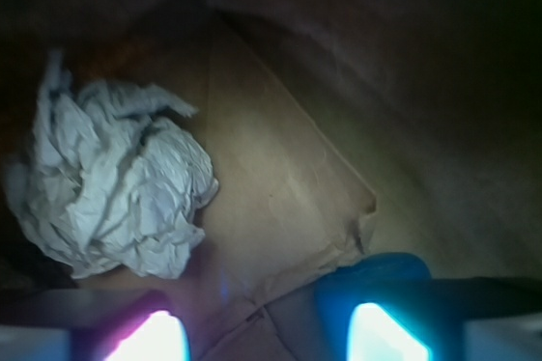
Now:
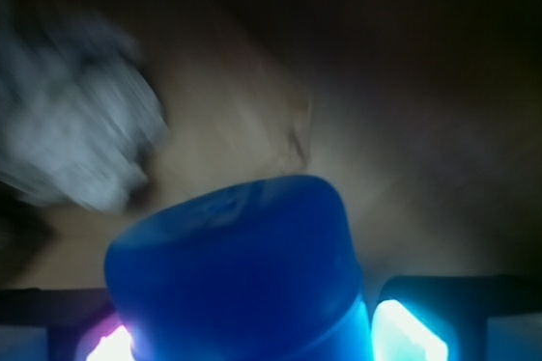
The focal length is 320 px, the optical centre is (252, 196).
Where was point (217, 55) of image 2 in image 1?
[279, 132]
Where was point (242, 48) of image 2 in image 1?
[306, 128]
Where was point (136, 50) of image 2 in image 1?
[195, 118]
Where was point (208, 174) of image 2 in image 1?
[253, 255]
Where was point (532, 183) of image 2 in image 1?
out of view
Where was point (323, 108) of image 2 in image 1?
[386, 200]
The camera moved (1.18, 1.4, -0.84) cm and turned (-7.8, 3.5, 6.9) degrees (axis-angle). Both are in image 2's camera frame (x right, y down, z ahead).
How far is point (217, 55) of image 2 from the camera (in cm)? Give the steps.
In image 1: (279, 132)
Lens distortion: small
With the camera's turn undone = (279, 132) rotated by (7.8, -3.5, -6.9) degrees = (249, 84)
Disparity in x = 249 - 217 = 32 px
Pixels from centre = 249 - 252 = -3 px
Depth = (focal length · move right - pixels from centre · move ahead) / disparity = (320 · 1.18 - (-3) · (-0.84)) / 32 = (377.6 - 2.52) / 32 = 375.08 / 32 = 11.7 cm
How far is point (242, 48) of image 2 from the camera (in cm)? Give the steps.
In image 1: (306, 128)
Lens distortion: small
With the camera's turn undone = (306, 128) rotated by (7.8, -3.5, -6.9) degrees = (276, 77)
Disparity in x = 276 - 242 = 34 px
Pixels from centre = 276 - 252 = 24 px
Depth = (focal length · move right - pixels from centre · move ahead) / disparity = (320 · 1.18 - 24 · (-0.84)) / 34 = (377.6 - (-20.16)) / 34 = 397.76 / 34 = 11.7 cm
